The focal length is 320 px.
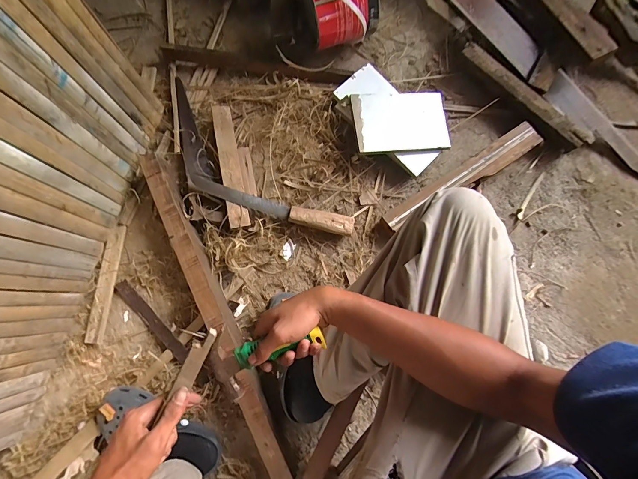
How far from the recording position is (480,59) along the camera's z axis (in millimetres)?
812

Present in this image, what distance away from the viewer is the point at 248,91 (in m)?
0.828

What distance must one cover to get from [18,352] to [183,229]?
1.156 ft

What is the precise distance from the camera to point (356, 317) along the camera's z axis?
0.399 m

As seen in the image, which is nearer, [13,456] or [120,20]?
[13,456]

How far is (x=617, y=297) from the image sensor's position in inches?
28.98

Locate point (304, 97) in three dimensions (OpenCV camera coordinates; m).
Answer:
(-0.036, -0.357, 0.806)

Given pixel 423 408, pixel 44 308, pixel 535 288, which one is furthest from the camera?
pixel 535 288

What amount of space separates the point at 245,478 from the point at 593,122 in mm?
1143

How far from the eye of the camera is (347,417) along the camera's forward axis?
58.6 centimetres

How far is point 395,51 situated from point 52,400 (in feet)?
3.735

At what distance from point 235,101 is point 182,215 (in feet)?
1.125

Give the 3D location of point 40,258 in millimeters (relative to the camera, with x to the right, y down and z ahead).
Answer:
(-491, 35, 562)

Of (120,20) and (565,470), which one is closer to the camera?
(565,470)

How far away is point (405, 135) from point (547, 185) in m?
0.383

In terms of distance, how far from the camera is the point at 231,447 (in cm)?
65.6

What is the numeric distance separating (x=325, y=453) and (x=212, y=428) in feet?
0.817

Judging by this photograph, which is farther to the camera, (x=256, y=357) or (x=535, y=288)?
(x=535, y=288)

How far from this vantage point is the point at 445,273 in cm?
45.3

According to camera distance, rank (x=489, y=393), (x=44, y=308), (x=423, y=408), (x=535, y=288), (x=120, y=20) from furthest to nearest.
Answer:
(x=120, y=20)
(x=535, y=288)
(x=44, y=308)
(x=423, y=408)
(x=489, y=393)

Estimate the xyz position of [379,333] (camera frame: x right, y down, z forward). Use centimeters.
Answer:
(7.4, 11.6, 39.6)

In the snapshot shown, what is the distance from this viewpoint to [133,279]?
708mm

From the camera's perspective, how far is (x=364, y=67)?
79.9 centimetres
